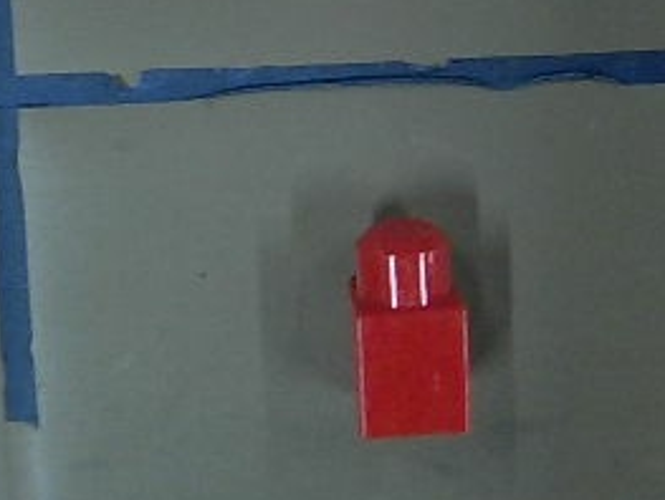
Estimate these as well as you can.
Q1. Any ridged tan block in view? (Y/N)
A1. N

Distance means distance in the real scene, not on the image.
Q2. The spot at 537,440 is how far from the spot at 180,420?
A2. 11.0 cm

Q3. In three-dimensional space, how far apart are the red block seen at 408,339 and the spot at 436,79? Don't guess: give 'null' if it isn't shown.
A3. 7.5 cm

